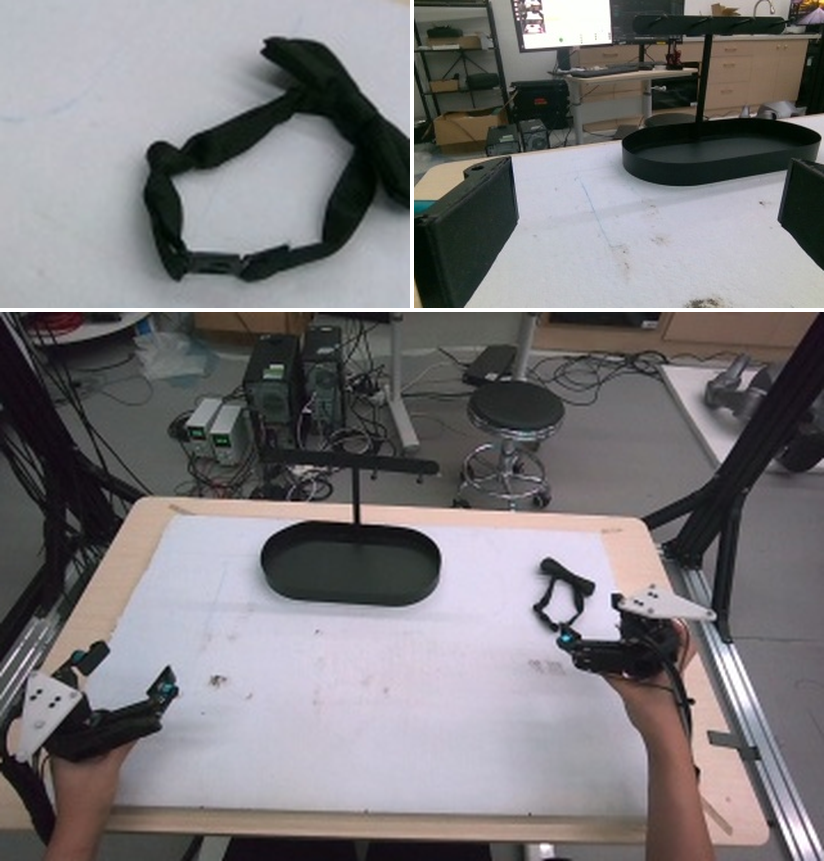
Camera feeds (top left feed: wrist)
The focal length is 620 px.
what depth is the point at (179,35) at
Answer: Depth: 0.314 metres.
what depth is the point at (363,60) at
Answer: Depth: 0.329 metres.
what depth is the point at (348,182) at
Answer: Depth: 0.259 metres.
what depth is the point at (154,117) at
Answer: Depth: 0.273 metres.
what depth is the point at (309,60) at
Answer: Depth: 0.286 metres.
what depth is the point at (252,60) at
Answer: Depth: 0.312 metres.
